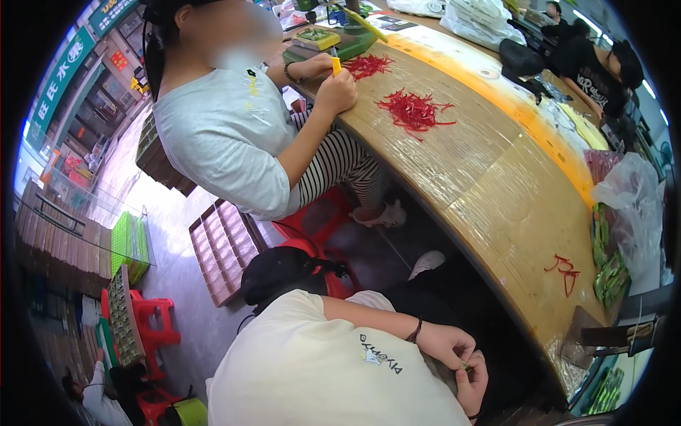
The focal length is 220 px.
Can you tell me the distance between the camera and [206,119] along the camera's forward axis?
0.268 metres

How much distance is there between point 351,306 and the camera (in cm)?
35.8

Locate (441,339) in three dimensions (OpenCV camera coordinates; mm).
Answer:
(150, 194, 297)

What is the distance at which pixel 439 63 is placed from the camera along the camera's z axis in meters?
0.453

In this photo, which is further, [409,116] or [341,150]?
[341,150]

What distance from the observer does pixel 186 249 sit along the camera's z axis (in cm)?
138.5

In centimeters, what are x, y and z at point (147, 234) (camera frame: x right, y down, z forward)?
(-226.3, 15.7, 164.8)

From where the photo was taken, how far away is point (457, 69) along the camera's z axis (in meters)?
0.436

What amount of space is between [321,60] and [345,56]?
0.146 meters

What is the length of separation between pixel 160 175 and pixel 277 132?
65.5 cm

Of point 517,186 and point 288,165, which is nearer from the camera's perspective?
point 517,186

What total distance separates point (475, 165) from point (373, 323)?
1.072ft

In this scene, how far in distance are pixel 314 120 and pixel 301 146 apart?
0.196 ft

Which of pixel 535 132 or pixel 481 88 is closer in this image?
pixel 535 132

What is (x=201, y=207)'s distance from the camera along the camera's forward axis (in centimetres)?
151.4

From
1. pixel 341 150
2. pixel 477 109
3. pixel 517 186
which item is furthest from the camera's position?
pixel 341 150

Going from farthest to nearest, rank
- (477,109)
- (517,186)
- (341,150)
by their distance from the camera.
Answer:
(341,150) → (477,109) → (517,186)

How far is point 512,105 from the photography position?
370mm

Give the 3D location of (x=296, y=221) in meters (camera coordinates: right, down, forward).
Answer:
(-0.214, 0.002, 0.867)

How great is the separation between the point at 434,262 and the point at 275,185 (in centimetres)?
66.6

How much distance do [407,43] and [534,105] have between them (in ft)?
1.402

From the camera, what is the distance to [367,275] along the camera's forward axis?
112.4 centimetres

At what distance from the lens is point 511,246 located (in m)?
0.281
